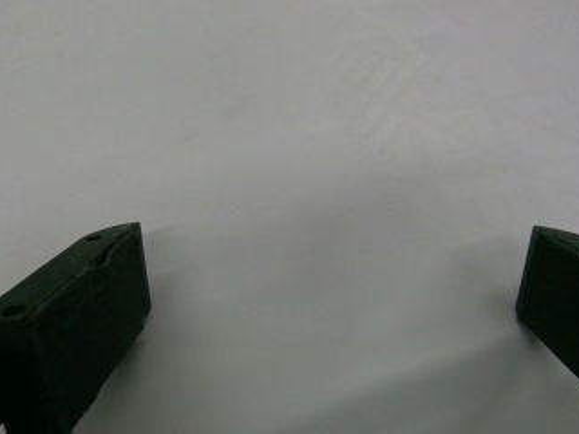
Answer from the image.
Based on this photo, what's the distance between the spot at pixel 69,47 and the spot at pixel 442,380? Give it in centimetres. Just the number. 17.1
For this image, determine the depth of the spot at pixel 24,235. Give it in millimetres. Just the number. 117
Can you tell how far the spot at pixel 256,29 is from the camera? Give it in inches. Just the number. 6.0
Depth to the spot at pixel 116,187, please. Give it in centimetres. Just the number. 12.3
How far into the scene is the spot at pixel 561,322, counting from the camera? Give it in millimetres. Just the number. 77
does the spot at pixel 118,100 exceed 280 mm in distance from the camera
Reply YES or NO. NO
